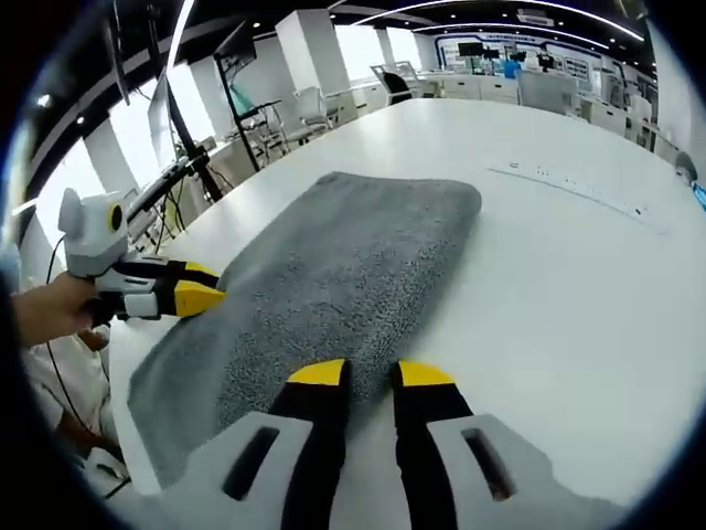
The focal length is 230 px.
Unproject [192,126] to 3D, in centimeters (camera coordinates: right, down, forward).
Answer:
(-307.0, -232.6, 280.7)

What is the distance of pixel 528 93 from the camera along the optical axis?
1213mm

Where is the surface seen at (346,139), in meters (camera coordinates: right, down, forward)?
(-0.039, -0.256, 0.464)

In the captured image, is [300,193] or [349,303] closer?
[349,303]

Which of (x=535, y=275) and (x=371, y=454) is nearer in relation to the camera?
(x=371, y=454)

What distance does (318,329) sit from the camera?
13.0 cm

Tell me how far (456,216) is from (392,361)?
0.384ft

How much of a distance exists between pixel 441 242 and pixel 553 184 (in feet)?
0.638

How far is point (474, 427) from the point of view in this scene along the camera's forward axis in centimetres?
5.1

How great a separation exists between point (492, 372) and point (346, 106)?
13.643 feet

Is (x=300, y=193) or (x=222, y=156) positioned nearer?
(x=300, y=193)

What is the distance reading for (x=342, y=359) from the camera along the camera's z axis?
10.8 centimetres

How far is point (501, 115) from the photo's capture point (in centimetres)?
44.4

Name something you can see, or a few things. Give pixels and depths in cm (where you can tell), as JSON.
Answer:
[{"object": "table", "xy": [563, 276], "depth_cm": 12.6}, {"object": "power strip", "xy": [574, 190]}]

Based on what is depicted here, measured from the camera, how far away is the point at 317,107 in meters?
2.508

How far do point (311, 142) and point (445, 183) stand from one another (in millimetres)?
445

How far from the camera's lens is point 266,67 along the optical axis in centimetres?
312.7

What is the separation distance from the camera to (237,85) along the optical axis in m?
1.110
